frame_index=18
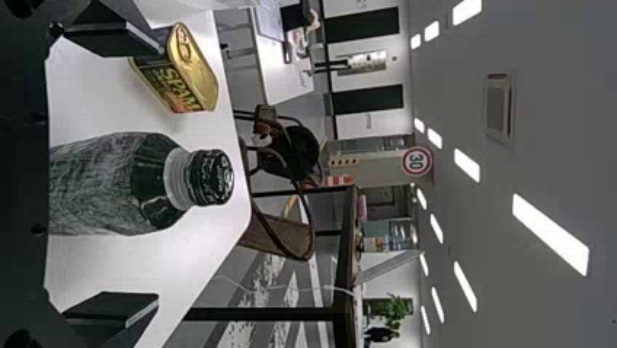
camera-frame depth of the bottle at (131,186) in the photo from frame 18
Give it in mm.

186

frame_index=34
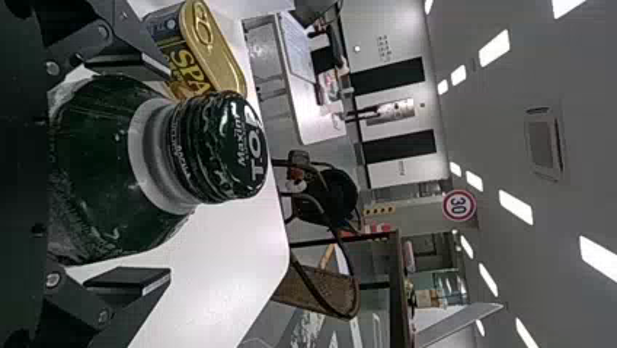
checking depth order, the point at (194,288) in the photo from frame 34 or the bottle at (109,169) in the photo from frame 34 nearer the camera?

bottle at (109,169) in the photo from frame 34

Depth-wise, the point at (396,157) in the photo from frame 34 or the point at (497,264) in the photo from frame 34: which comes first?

point at (497,264) in the photo from frame 34

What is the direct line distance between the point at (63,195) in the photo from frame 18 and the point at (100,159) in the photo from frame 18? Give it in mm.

31

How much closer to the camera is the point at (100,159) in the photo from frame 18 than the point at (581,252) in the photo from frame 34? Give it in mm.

2940

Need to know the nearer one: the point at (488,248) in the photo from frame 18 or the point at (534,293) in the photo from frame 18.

point at (534,293) in the photo from frame 18

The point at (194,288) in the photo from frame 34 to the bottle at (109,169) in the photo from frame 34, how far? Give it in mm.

220

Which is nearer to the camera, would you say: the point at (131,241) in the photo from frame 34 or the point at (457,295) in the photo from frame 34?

point at (131,241) in the photo from frame 34

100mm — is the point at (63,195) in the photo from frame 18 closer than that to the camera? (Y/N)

N.

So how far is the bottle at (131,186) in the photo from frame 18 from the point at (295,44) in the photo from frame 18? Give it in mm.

1656

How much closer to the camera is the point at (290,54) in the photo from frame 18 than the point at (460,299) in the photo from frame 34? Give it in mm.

6733

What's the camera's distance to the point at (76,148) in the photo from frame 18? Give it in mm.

207

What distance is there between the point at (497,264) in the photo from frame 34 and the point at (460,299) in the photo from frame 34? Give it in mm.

3148

